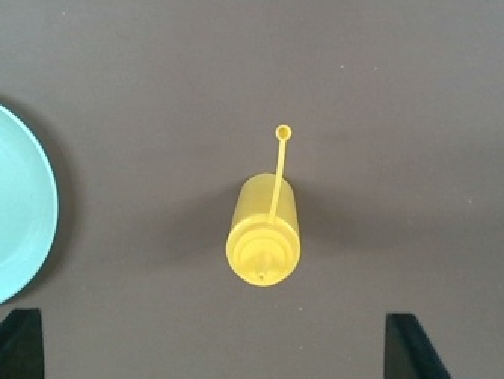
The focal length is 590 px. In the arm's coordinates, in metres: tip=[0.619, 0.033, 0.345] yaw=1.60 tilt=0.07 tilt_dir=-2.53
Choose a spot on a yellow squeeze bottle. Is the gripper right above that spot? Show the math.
Yellow squeeze bottle: pixel (264, 231)
Going straight down, the gripper lands at: (256, 158)
Gap right in the picture ≈ 0.009 m
Gap up in the picture ≈ -0.026 m
Picture right, in the arm's axes = (cos(yaw), sin(yaw)) = (cos(1.60), sin(1.60)) = (-0.029, 1.000)
Picture up, in the arm's axes = (-sin(yaw), cos(yaw)) = (-1.000, -0.029)
Move = gap right × picture right + gap up × picture up = 0.009 × (-0.029, 1.000) + (-0.026) × (-1.000, -0.029) = (0.026, 0.010) m
Goal = tip + move = (0.619, 0.033) + (0.026, 0.010) = (0.645, 0.043) m
Distance to move = √(0.026² + 0.010²) = 0.028 m
Lined up (within 0.02 m)? 0.028 ≥ 0.02, so no
